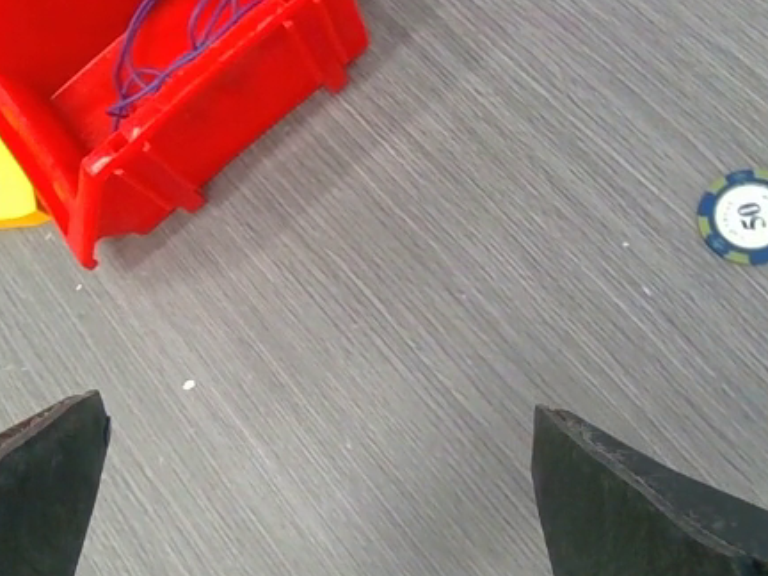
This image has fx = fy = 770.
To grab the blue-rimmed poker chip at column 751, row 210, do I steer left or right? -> Right, no doubt.
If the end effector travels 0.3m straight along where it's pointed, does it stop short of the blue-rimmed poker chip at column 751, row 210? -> No
